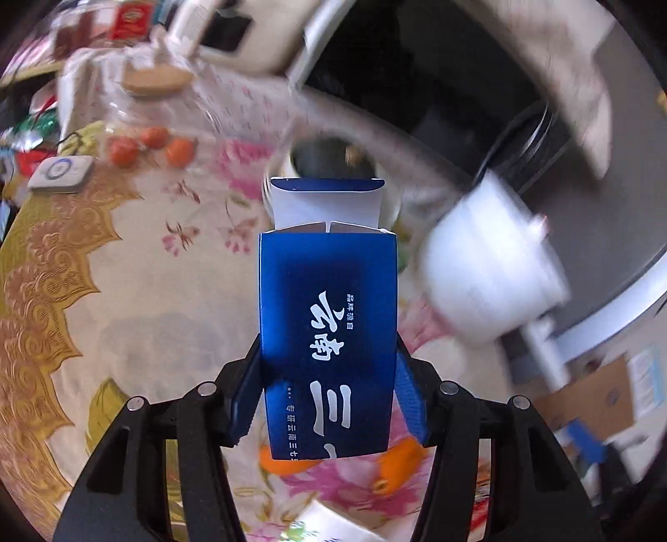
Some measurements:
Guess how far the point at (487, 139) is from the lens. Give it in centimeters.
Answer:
approx. 32.4 cm
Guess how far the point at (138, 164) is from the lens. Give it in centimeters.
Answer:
approx. 23.8 cm
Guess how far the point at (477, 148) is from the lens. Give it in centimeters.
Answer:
approx. 34.2 cm
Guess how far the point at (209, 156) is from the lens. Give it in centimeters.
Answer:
approx. 30.2 cm
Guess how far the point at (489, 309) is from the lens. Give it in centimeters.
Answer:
approx. 29.5 cm
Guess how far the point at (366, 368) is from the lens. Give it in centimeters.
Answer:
approx. 9.8 cm
